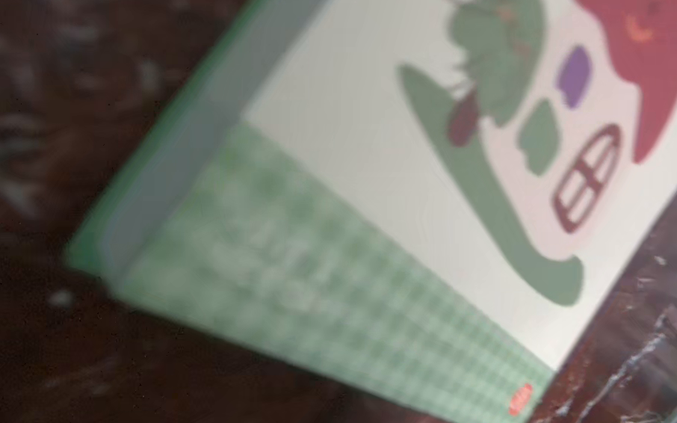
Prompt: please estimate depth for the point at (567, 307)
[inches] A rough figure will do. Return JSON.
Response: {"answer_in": 5}

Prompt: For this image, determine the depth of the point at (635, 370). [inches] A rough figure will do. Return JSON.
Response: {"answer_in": 7}

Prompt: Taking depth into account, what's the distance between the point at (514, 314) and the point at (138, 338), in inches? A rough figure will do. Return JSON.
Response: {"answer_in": 3}

